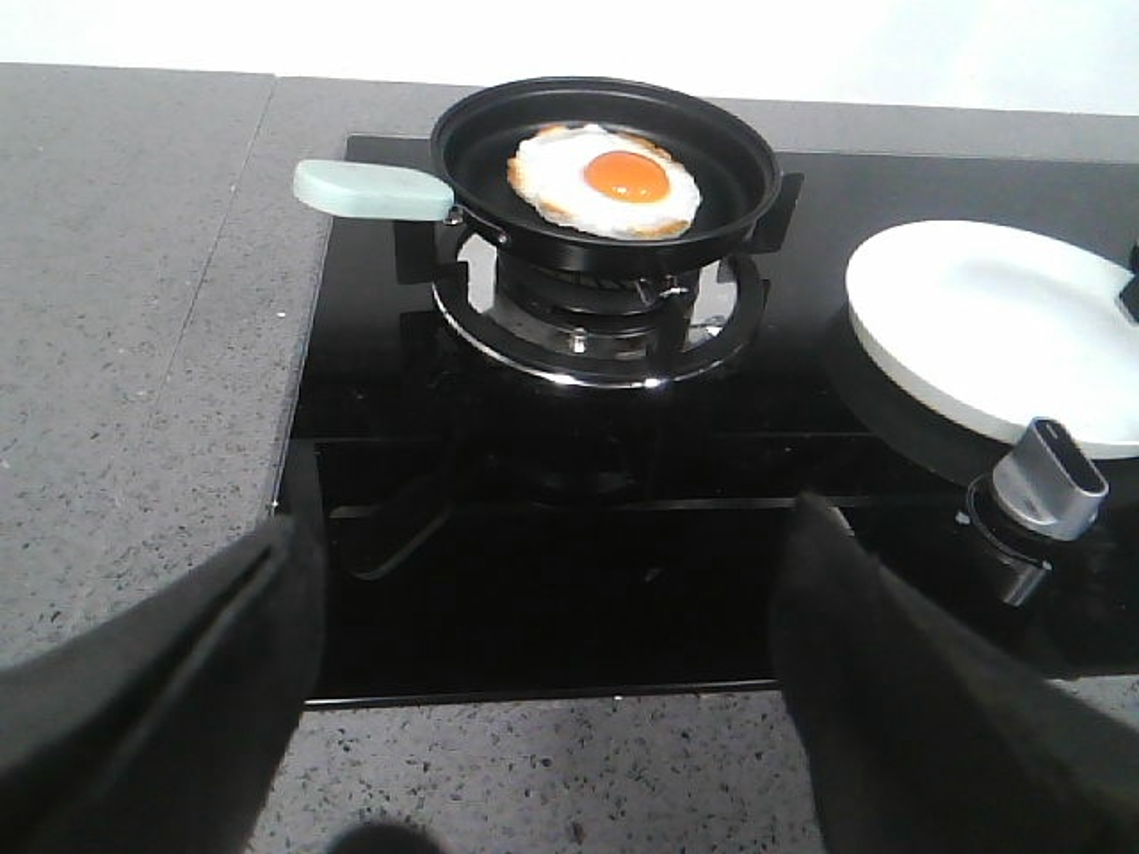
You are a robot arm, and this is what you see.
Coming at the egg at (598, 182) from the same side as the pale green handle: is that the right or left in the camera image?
Left
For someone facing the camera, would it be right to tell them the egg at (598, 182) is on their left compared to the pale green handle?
Yes
